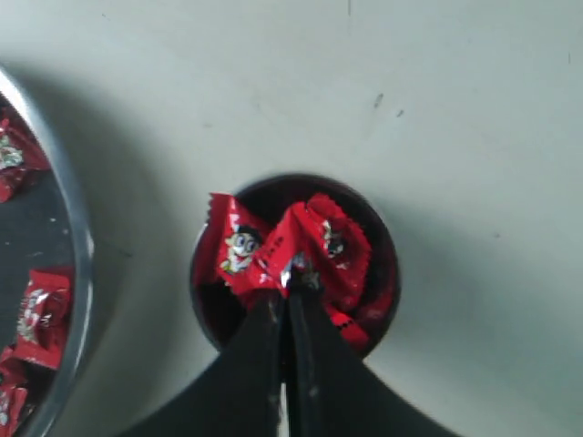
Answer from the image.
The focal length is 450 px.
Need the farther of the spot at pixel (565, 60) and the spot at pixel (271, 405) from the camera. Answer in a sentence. The spot at pixel (565, 60) is deeper.
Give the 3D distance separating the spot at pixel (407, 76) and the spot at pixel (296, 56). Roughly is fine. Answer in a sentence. I get 53mm.
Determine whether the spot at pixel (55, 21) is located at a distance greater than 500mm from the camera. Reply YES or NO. NO.
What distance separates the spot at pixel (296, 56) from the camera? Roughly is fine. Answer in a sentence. The depth is 214mm.
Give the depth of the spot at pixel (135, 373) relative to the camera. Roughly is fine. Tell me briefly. About 218mm.
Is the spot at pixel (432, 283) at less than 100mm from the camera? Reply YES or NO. NO.
